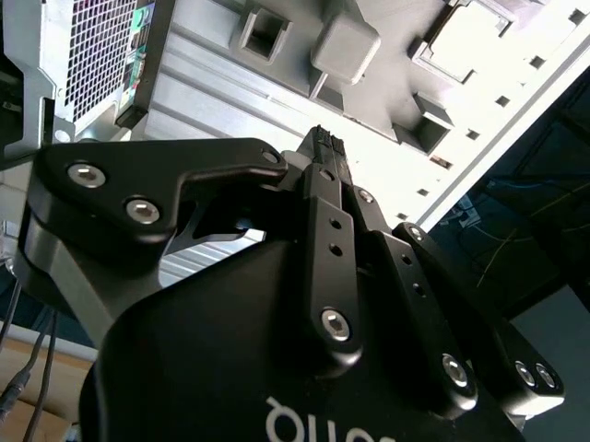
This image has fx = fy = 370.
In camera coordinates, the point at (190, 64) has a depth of thirty-four centimetres.
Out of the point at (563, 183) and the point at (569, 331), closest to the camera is the point at (563, 183).
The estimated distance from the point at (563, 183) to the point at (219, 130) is one hundred thirty-nine centimetres.
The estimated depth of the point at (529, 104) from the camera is thirty-five centimetres.
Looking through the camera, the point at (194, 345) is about six centimetres away.
